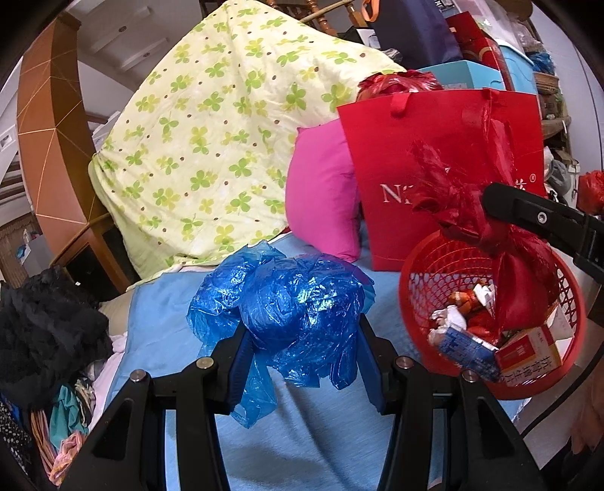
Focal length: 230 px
For the log: distance between the red paper gift bag near <384, 151> and the light blue bed sheet near <302, 434>? A rough figure will do.
Approx. 41 centimetres.
Which of the light blue bed sheet near <302, 434> and the red paper gift bag near <384, 151> is at the greater distance from the camera?
The red paper gift bag.
Compare the depth of the pink pillow near <321, 193> and the clover-print quilt near <211, 144>. Which is farther?
The clover-print quilt.
How far off is the crumpled blue plastic bag near <291, 298> from the basket near <423, 264>? A rough figure will do.
Approx. 23 centimetres.
In this picture, how far from the camera is the crumpled blue plastic bag near <291, 298>? A rough figure will do.
Approx. 10 centimetres.
Need depth of the spot at <339, 76> from the camera. A rough figure will do.
Approx. 52 centimetres.
Estimate the distance that separates the pink pillow near <321, 193> and the clover-print quilt near <211, 144>. A rough figure will do.
Approx. 72 centimetres.
What's the length of the vector from the spot at <210, 310> to the spot at <302, 449>? A rough figure will do.
Approx. 24 centimetres.
